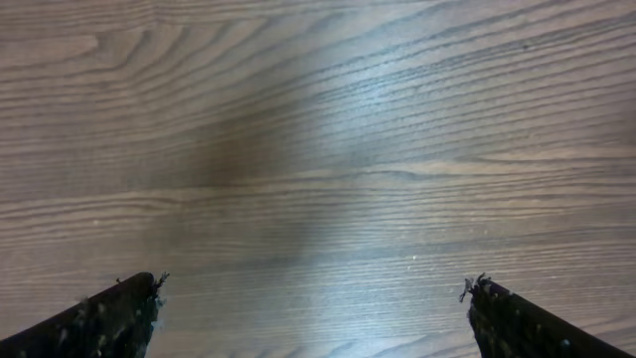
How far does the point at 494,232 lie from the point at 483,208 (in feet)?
0.081

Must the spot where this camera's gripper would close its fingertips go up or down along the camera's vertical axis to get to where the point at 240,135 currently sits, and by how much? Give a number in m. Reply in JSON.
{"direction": "up", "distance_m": 0.069}

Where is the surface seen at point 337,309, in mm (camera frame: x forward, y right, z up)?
(292, 17, -118)

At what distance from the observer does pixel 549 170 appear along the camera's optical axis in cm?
26.8

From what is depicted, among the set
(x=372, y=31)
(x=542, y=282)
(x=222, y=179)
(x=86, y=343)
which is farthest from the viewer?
(x=542, y=282)

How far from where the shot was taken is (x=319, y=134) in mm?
260

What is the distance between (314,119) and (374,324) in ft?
0.632

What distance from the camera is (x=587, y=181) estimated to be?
27.1cm

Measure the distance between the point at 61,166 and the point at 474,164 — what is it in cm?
34.0

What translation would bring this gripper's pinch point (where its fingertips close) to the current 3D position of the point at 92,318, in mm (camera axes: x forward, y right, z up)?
(-27, -47, 4)

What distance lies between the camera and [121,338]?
8.0 centimetres

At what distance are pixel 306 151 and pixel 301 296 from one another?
13.0 centimetres

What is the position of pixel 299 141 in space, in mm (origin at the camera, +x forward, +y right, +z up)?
(261, -16, 31)

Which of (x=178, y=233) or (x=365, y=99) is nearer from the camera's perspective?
(x=365, y=99)

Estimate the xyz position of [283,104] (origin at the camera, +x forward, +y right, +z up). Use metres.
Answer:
(0.254, -0.028, 0.059)

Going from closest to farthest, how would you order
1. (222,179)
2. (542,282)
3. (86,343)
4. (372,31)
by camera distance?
(86,343)
(372,31)
(222,179)
(542,282)

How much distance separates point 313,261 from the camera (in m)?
0.282

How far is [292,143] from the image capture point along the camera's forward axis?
261mm

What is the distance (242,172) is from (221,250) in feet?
0.235

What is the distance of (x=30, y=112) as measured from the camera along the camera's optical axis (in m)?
0.253

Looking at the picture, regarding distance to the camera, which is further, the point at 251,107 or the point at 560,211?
the point at 560,211

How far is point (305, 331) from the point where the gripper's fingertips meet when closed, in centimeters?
22.8

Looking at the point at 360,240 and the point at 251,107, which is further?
the point at 360,240

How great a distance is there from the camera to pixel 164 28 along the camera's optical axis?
24.2cm

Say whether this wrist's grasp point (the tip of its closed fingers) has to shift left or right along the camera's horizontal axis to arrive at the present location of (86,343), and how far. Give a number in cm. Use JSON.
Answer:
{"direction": "left", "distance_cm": 4.8}

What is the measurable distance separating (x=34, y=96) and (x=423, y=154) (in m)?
0.313

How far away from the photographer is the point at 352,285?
0.287m
